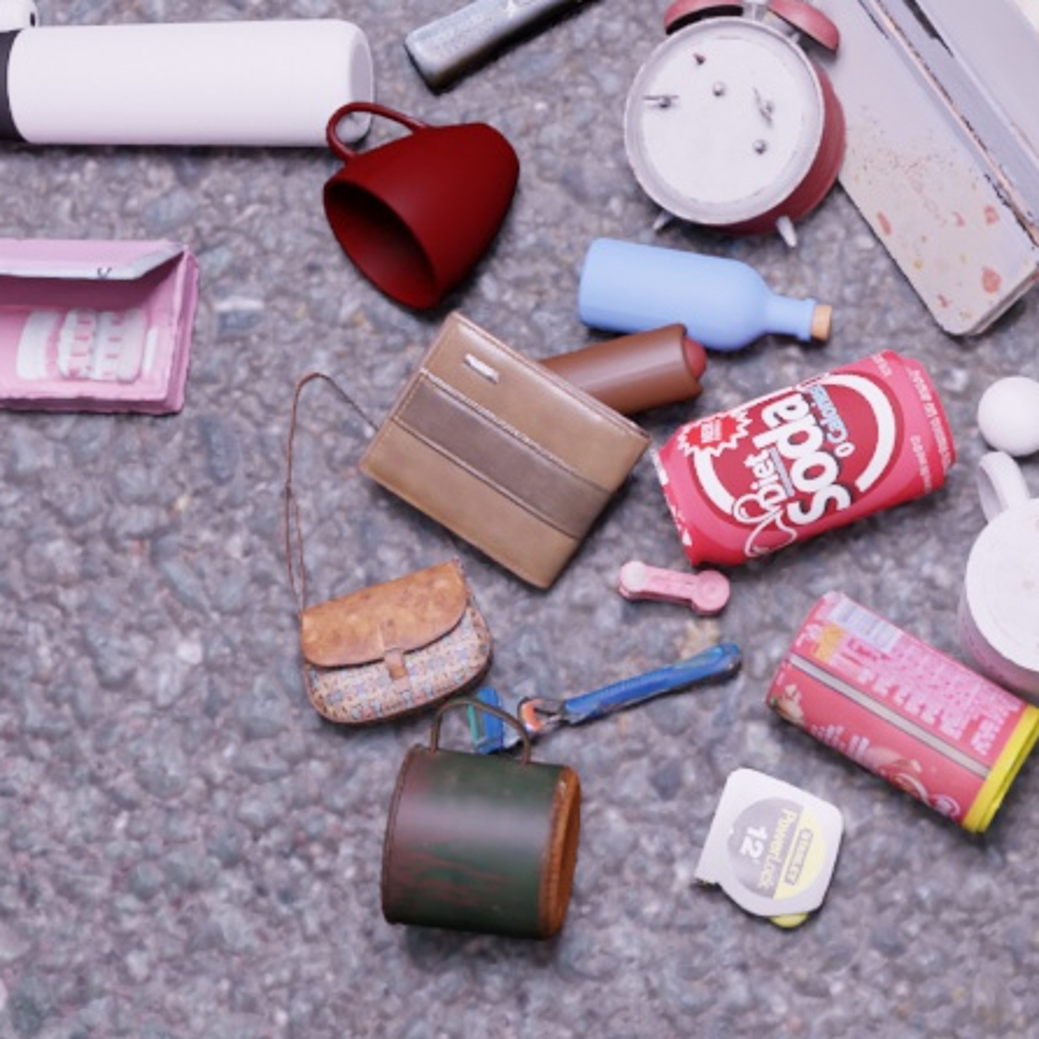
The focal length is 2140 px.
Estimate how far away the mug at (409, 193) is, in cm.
113.8
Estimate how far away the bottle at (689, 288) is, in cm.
112.2
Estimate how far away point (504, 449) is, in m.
1.069
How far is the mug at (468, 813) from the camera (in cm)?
101.6
